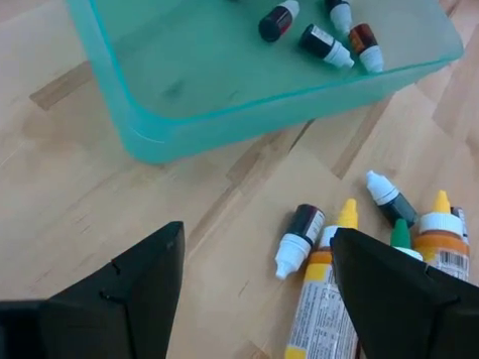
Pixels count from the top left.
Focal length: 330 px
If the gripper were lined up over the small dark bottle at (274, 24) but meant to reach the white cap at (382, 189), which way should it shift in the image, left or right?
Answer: right
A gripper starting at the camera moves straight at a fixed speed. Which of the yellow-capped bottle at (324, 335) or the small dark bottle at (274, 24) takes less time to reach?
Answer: the yellow-capped bottle
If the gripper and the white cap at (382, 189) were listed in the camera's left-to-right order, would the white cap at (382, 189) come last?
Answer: yes
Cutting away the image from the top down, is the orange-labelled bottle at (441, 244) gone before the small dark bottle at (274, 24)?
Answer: no
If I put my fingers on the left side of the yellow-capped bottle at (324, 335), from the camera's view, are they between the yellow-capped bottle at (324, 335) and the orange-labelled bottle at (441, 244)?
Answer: no
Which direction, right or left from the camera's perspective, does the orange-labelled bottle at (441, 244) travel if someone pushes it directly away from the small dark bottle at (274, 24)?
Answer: right
